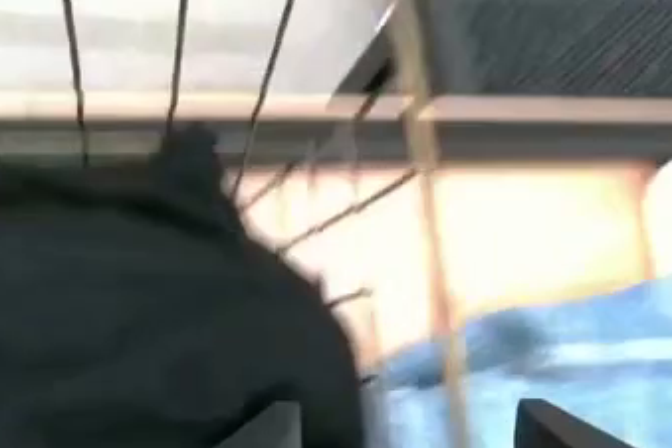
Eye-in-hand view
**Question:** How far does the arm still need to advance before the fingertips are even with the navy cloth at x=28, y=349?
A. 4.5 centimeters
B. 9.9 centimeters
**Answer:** A.

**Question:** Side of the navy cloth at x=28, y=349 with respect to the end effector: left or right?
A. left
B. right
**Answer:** A.

